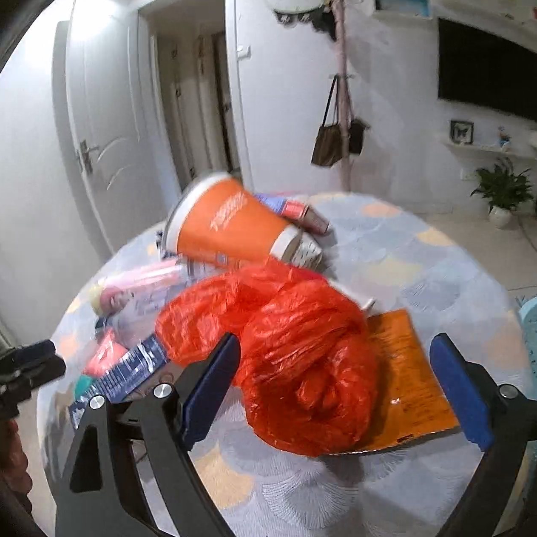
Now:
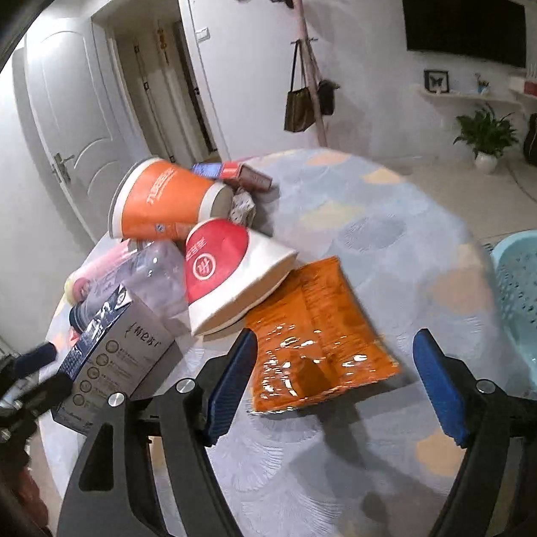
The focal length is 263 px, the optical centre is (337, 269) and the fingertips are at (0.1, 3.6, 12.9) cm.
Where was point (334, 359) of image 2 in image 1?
[408, 409]
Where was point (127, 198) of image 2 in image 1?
[187, 217]
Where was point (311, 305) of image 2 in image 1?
[387, 356]
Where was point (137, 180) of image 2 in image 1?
[199, 200]
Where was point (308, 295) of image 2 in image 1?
[383, 346]
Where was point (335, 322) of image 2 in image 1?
[410, 375]
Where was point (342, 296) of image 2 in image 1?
[414, 351]
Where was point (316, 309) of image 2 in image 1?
[392, 360]
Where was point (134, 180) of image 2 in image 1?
[196, 199]
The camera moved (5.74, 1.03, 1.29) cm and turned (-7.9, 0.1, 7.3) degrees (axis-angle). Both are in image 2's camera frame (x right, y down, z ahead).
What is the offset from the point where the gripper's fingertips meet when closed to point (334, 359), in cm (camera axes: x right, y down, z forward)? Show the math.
Match in image 1: (408, 409)
Lens distortion: too large to triangulate
Estimated depth ≈ 14.1 cm
Right of the camera ≈ -0.2 cm
Down from the camera ≈ 5.0 cm
From the fingertips = (right, down, depth) − fingertips = (-0.2, 5.0, 14.1) − (0.1, 3.6, 12.9) = (-0.3, 1.4, 1.2) cm
Between the fingers? maybe
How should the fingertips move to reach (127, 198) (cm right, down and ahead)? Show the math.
Match in image 1: (187, 217)
Lens distortion: too large to triangulate
Estimated depth ≈ 17.5 cm
Right of the camera ≈ -19.2 cm
Down from the camera ≈ -6.5 cm
From the fingertips = (right, down, depth) − fingertips = (-19.2, -6.5, 17.5) − (0.1, 3.6, 12.9) = (-19.3, -10.1, 4.6) cm
Between the fingers? no
